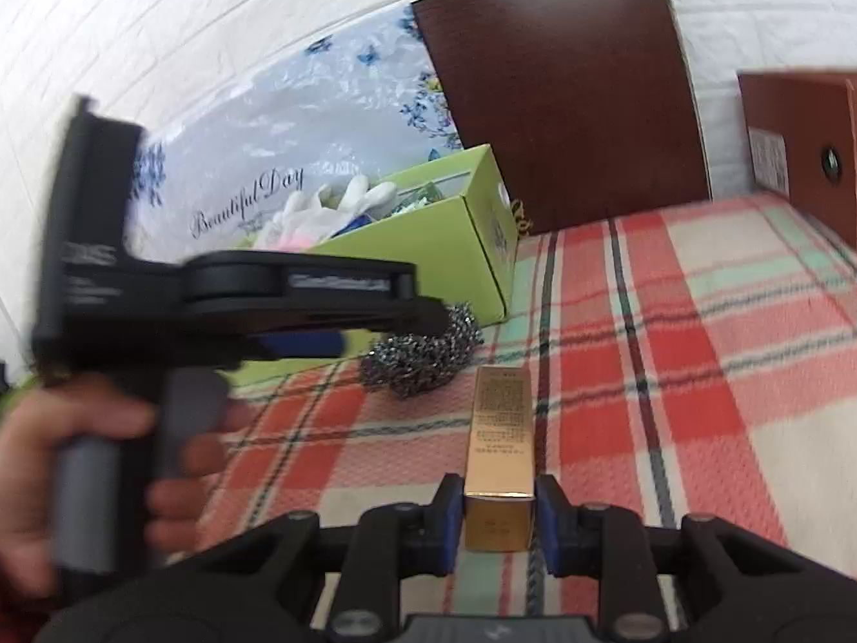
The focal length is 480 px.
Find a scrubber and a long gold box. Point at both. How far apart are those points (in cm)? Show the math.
Scrubber: pixel (425, 358), depth ≈ 25.7 cm
Long gold box: pixel (500, 442), depth ≈ 14.7 cm
Difference in the image plane ≈ 4.9 cm
Depth difference = 25.7 − 14.7 = 11.0 cm
Straight-line distance = √(difference in the image plane² + depth difference²) = √(4.9² + 11.0²) = 12.0 cm
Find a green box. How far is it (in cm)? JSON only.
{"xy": [431, 229], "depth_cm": 26.6}
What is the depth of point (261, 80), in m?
0.354
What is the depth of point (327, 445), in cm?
25.9
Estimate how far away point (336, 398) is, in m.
0.294
